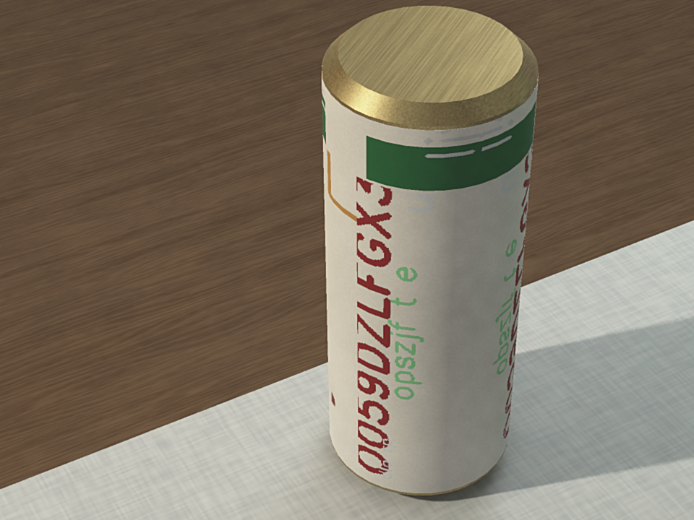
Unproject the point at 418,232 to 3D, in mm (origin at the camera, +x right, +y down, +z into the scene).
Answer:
(18, -7, 369)

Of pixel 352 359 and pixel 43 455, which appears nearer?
pixel 352 359

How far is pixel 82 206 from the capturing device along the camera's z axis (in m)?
2.05

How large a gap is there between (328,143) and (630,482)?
142 millimetres

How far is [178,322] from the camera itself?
186.4 cm

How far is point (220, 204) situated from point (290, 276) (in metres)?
0.18

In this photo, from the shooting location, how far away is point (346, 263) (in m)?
0.39

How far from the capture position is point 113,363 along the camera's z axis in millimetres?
1807

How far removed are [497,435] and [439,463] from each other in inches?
0.77

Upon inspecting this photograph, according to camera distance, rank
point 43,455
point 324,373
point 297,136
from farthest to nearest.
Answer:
point 297,136
point 43,455
point 324,373

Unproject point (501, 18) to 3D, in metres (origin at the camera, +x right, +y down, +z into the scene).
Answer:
(0.249, -0.389, 2.431)

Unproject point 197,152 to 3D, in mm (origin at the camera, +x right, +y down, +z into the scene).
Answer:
(-212, -153, 2146)

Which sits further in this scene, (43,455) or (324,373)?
(43,455)

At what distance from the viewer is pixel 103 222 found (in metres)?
2.02

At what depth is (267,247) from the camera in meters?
1.98

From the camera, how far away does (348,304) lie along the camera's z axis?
39.6 centimetres

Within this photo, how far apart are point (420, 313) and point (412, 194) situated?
1.48 inches

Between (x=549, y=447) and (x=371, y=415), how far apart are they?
0.07m

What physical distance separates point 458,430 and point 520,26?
2.06 m

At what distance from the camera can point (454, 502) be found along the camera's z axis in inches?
16.99

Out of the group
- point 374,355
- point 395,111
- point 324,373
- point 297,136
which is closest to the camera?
point 395,111

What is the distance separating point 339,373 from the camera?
41.7 cm
